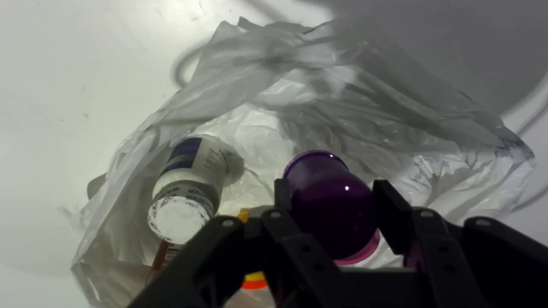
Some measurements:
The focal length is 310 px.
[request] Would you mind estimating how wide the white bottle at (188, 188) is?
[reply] approximately 4.6cm
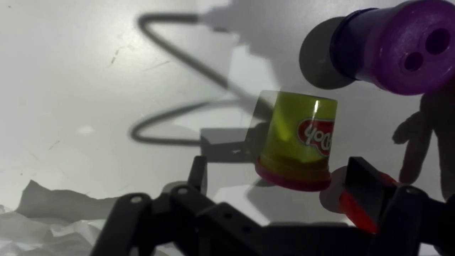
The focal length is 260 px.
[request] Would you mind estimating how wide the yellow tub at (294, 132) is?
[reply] approximately 4.0cm
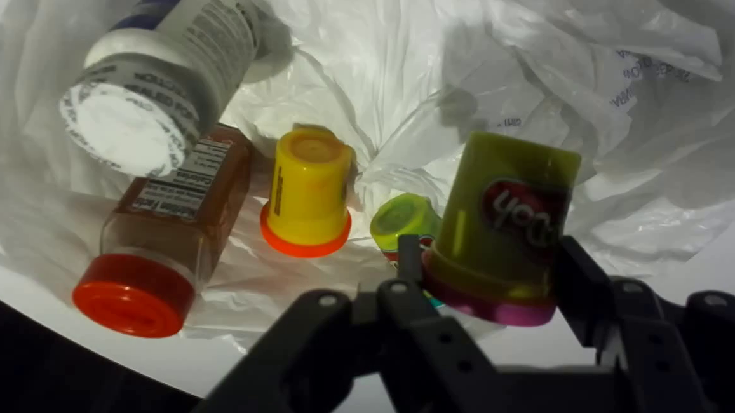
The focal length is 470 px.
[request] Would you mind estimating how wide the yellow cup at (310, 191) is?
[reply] approximately 3.9cm
